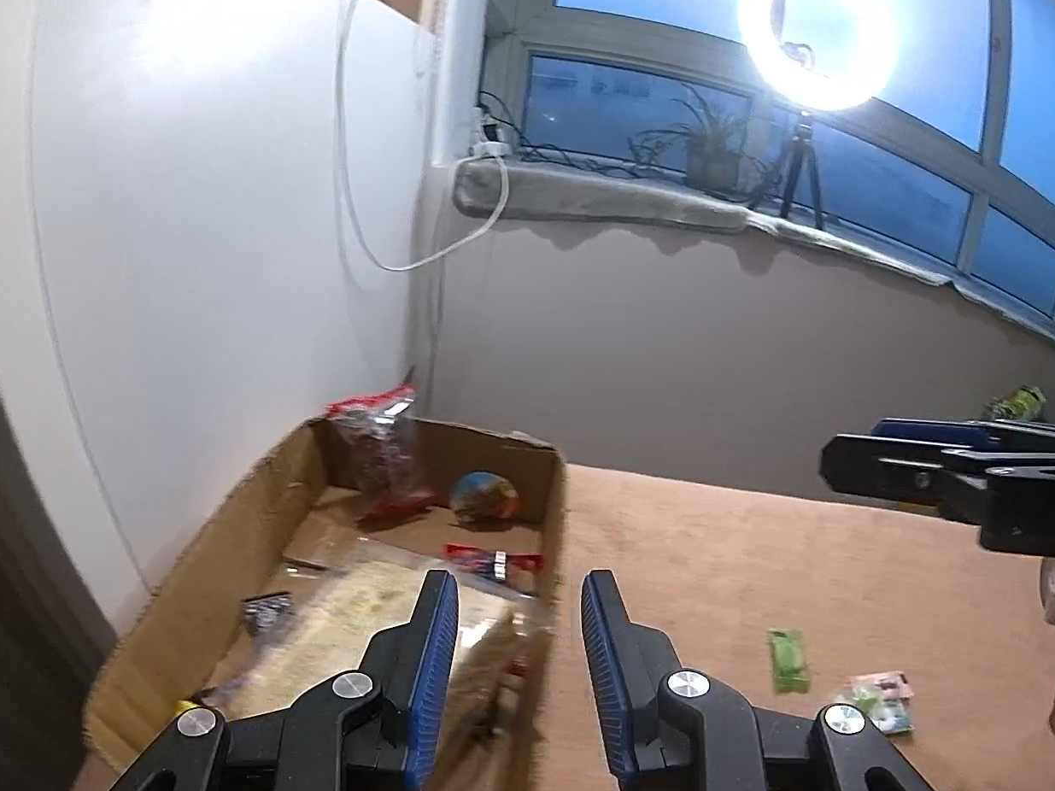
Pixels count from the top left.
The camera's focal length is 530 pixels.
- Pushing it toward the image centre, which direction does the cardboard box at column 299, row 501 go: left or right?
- right
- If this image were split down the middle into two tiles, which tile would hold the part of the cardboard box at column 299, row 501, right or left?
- left
